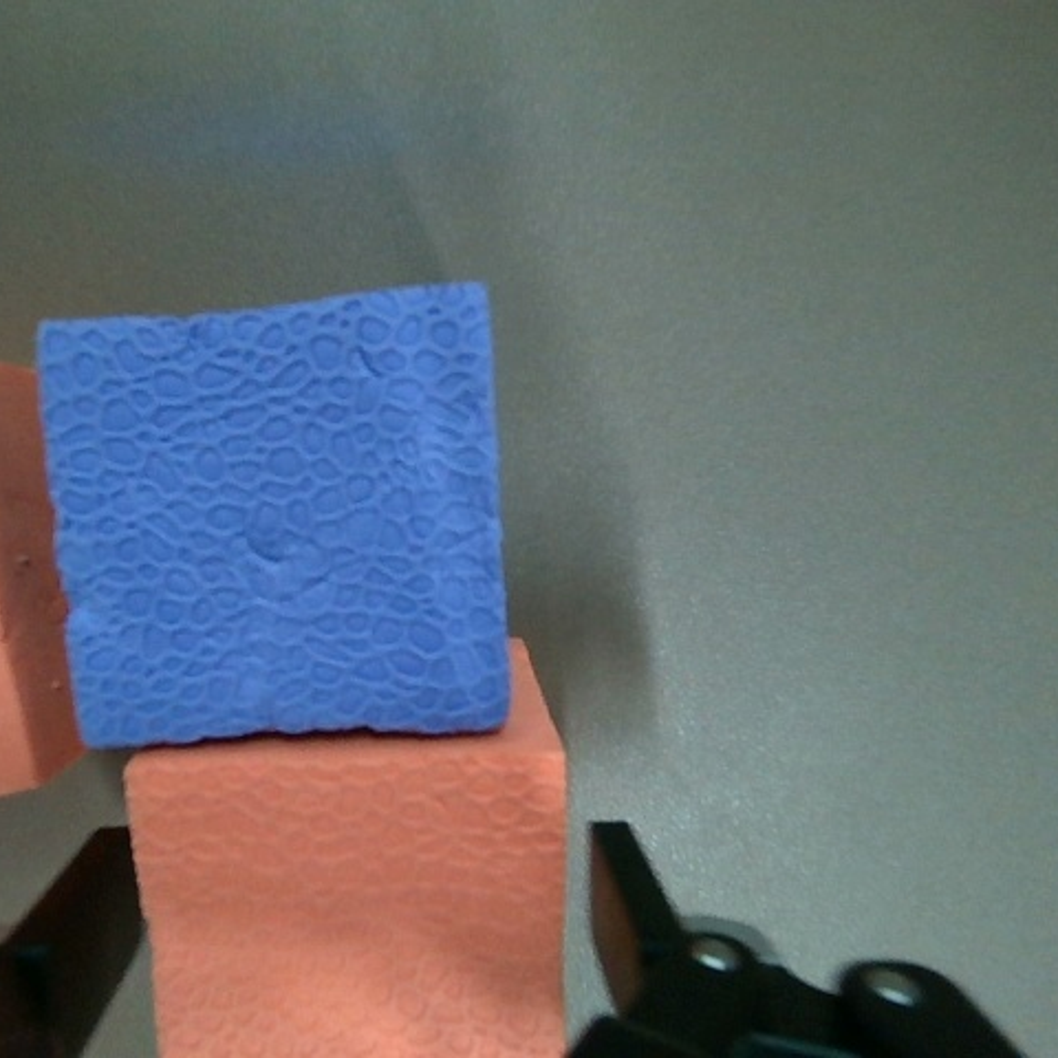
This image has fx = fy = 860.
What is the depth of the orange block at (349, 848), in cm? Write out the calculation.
True size ≈ 5.7 cm
Edge pixels: (133, 848), (565, 848)
Size in pixels = 565 - 133 = 432 px
Depth = focal length * true size / size in pixels = 860 * 5.7 / 432 = 11.3 cm
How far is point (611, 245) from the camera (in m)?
0.163
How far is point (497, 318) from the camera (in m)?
0.165
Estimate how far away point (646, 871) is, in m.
0.131
